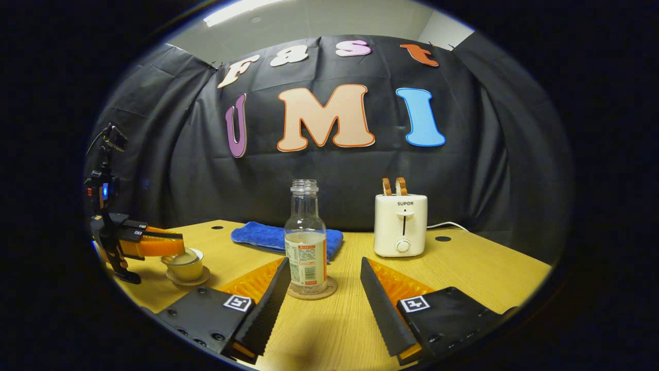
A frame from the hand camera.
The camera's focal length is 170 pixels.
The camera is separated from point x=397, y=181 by 45.0 cm.
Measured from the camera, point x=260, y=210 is 70.2 cm away.
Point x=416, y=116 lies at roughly 51.0 cm from the camera.
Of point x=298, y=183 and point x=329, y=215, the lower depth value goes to point x=298, y=183.
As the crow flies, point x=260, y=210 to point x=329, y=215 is 32.2 cm.
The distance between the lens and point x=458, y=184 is 48.7 cm.
